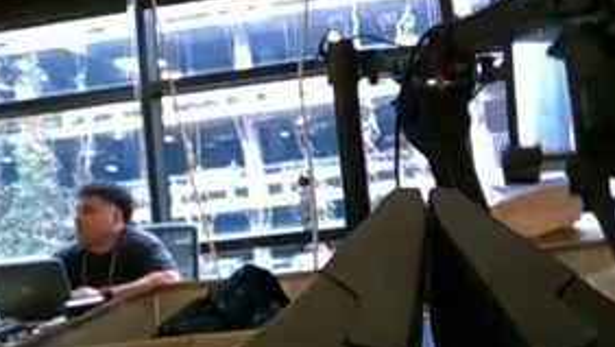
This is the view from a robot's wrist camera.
Prompt: Of the spot at pixel x=212, y=341 and the spot at pixel x=284, y=160, which has the smaller depth?
Response: The spot at pixel x=212, y=341.

Prompt: Could you figure out which of the spot at pixel x=439, y=208 and the spot at pixel x=568, y=49 is farther away?
Response: The spot at pixel x=568, y=49.

Prompt: Which object, the spot at pixel x=426, y=92 or the spot at pixel x=25, y=156, has more distance to the camera?
Response: The spot at pixel x=25, y=156.

Prompt: how far away is the spot at pixel x=439, y=208 from the spot at pixel x=25, y=156
Response: 384.9 cm.

